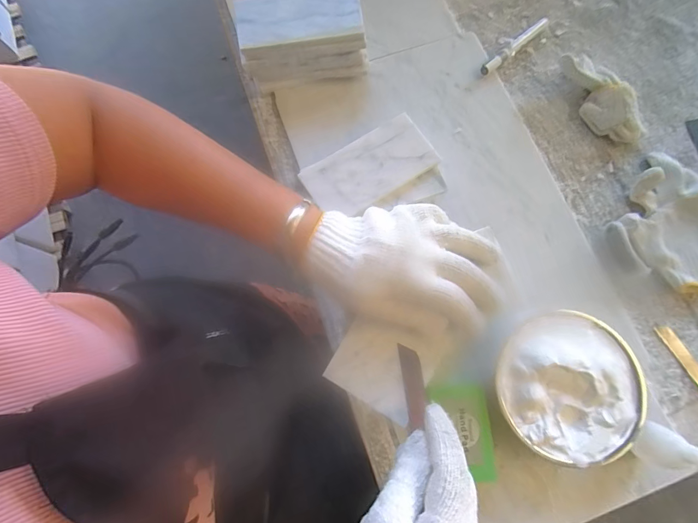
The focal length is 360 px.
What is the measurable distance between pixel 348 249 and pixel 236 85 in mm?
1424

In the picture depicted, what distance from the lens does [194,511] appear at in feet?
0.814

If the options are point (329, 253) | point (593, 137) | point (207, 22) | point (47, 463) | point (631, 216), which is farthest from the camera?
point (207, 22)

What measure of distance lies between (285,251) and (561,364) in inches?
11.59

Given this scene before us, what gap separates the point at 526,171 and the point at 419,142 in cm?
15.4

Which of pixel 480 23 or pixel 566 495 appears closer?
pixel 566 495

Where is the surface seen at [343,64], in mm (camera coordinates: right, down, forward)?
(-8, -265, 488)

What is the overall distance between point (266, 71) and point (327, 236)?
12.50 inches

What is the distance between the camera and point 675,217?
0.448 metres

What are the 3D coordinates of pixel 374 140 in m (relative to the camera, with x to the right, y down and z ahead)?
(0.030, -0.145, 0.432)

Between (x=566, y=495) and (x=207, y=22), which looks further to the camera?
(x=207, y=22)

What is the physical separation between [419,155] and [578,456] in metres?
0.353

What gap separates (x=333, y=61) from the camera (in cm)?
48.2

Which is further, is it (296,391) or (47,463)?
(296,391)

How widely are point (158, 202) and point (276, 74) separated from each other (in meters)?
0.275

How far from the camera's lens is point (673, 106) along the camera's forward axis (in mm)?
502

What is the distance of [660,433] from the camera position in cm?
34.9

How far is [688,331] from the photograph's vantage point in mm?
430

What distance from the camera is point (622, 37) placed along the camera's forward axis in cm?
52.9

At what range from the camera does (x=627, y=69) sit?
0.517 meters

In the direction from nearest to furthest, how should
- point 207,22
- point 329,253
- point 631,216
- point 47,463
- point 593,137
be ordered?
1. point 47,463
2. point 329,253
3. point 631,216
4. point 593,137
5. point 207,22

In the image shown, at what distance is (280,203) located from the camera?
0.294 meters

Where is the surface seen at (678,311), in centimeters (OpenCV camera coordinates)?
(39.4, 6.0, 43.4)
